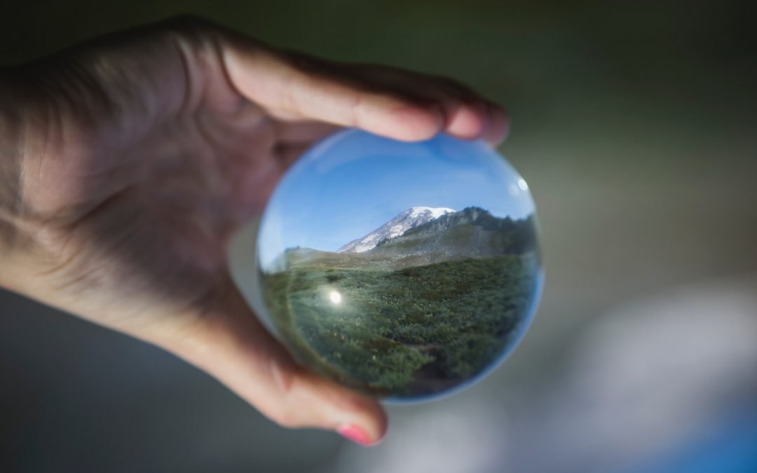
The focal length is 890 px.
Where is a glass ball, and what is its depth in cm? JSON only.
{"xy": [399, 263], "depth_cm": 24.4}
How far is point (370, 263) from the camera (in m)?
0.24
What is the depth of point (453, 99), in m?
0.28
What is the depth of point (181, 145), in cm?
30.9
